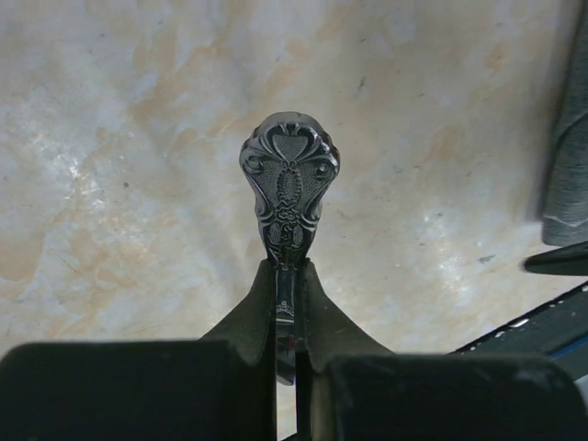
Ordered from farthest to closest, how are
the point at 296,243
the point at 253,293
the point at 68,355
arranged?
the point at 296,243, the point at 253,293, the point at 68,355

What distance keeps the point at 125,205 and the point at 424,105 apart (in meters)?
0.158

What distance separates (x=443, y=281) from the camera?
0.892 feet

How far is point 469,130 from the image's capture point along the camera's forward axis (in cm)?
21.7

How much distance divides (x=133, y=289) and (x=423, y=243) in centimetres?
17.4

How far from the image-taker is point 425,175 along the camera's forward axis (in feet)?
0.739

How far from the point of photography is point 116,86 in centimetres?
16.5

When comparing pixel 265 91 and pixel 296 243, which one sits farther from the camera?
pixel 265 91

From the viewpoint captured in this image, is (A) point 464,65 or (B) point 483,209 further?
(B) point 483,209

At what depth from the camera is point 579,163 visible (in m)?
0.214

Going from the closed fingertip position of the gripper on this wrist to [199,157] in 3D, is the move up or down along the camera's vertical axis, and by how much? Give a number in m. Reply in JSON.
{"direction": "up", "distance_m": 0.049}

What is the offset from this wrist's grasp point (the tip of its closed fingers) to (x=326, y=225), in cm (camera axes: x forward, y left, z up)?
(7.7, -2.0, 1.7)

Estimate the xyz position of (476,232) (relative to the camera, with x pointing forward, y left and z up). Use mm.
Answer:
(257, -118, -8)

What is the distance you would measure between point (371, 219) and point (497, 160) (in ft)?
0.267

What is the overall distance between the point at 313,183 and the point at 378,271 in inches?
5.91

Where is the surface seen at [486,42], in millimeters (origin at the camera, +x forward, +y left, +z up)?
(195, -95, 88)

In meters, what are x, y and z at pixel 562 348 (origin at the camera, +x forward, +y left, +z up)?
(0.344, -0.234, -0.111)

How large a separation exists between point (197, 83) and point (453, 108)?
0.131 meters

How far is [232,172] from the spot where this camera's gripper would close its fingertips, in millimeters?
70

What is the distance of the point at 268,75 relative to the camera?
0.584ft

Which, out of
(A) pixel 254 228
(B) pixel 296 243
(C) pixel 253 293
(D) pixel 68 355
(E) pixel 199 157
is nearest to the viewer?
(D) pixel 68 355

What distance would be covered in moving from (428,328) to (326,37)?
0.217 metres

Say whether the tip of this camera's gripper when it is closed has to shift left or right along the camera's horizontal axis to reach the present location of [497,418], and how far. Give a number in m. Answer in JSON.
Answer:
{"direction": "right", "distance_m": 0.017}

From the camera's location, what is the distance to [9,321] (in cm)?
20.8

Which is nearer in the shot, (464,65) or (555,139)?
(464,65)

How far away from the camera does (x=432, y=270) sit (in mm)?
265

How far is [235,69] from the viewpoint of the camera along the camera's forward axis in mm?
173
